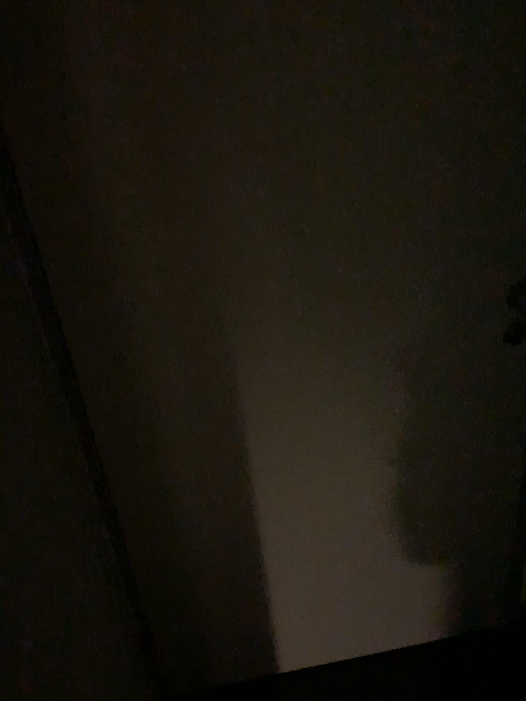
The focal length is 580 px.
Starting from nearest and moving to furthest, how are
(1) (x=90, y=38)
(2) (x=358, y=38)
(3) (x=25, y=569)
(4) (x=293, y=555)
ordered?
(3) (x=25, y=569) < (1) (x=90, y=38) < (2) (x=358, y=38) < (4) (x=293, y=555)

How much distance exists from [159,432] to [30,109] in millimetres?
628

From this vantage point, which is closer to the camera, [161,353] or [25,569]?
[25,569]

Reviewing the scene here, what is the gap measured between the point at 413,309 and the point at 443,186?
0.77 ft

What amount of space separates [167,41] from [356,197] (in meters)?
0.39

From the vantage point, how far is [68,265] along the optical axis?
1.00 meters

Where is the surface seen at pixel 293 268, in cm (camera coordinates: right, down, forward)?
(6, -14, 106)

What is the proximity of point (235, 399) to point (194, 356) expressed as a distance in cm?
13

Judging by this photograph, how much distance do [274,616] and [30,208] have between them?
113 centimetres

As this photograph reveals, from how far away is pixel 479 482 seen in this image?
1373mm

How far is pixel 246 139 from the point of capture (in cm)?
95

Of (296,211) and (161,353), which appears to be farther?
(161,353)

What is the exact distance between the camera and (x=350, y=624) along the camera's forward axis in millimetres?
1521

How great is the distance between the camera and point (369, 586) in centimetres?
147

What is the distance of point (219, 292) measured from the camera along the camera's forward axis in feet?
3.48

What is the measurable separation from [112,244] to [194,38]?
35 cm

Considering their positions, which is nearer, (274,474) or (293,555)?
(274,474)

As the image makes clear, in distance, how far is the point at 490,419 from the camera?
4.18 feet

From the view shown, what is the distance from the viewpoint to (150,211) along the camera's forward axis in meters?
0.98

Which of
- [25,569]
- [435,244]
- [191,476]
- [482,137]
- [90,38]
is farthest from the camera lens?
[191,476]

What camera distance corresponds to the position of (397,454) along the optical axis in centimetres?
129

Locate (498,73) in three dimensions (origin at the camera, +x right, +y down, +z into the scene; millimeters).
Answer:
(389, -442, 958)

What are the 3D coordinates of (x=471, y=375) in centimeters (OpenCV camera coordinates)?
(43, 7, 121)
